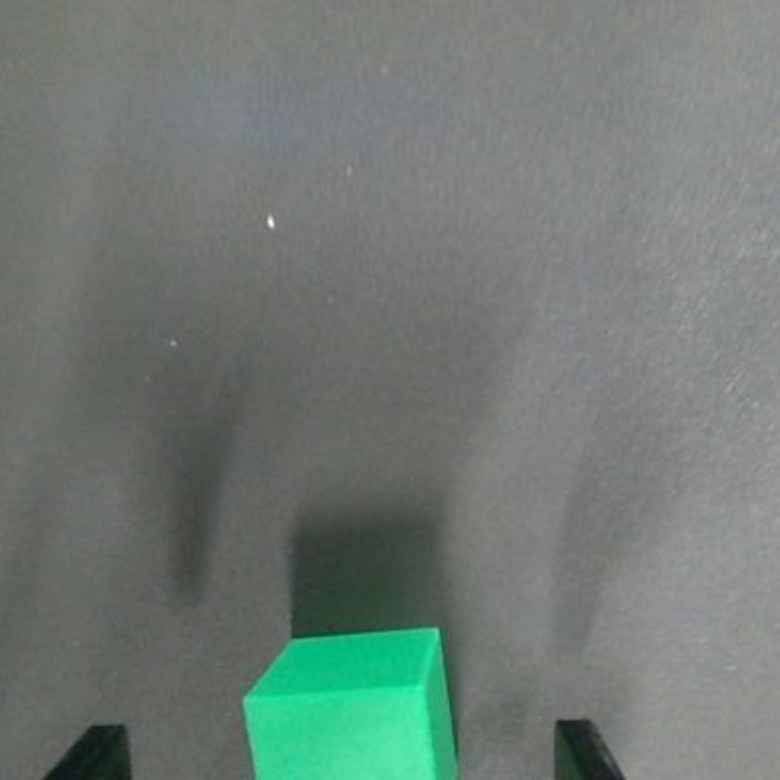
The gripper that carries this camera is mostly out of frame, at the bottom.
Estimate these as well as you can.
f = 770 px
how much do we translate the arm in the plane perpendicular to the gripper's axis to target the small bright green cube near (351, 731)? 0.2 cm to the right, 1.7 cm up
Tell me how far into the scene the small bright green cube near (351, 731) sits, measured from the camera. 14.6 cm
